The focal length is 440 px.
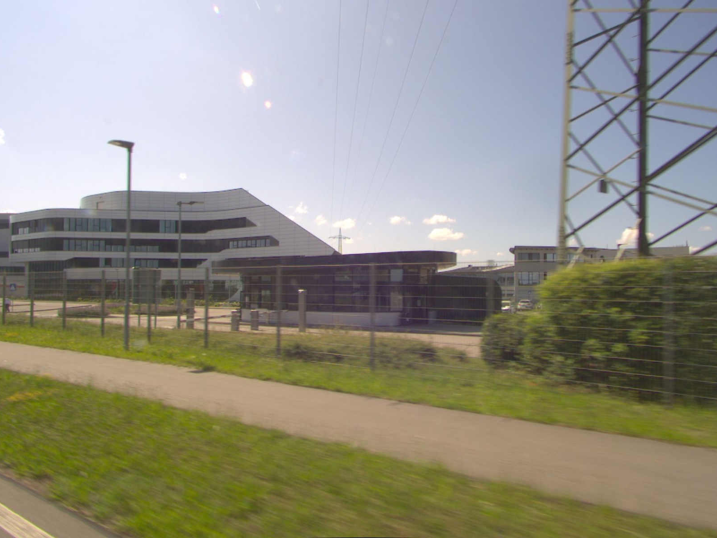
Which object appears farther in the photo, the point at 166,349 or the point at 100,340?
the point at 100,340

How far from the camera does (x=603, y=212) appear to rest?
9856 millimetres

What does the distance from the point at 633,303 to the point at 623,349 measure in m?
0.74

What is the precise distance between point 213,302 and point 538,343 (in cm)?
778

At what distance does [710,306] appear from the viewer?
6.29 metres

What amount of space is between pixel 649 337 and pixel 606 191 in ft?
20.6

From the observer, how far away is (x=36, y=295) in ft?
55.2

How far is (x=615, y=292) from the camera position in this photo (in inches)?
280

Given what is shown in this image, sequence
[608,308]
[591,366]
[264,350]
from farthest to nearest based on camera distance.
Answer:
[264,350] → [591,366] → [608,308]

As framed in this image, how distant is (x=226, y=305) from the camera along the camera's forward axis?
36.2 ft

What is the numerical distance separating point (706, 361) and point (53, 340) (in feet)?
48.9

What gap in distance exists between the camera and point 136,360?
993 cm

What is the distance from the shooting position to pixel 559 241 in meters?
10.7

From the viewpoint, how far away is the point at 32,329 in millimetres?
15591

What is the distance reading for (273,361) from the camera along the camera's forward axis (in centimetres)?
970

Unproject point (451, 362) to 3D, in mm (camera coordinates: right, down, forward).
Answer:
(2542, 2439, 11897)

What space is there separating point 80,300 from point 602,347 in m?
15.5

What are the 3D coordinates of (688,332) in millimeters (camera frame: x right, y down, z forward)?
(4876, 909, 6438)

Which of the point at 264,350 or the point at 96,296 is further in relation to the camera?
the point at 96,296

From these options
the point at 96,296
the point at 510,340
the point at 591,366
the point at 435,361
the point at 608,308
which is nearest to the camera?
the point at 608,308

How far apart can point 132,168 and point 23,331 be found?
26.1 ft

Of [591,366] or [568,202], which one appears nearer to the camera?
[591,366]

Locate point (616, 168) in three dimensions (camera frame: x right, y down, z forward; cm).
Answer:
(701, -262, 1196)
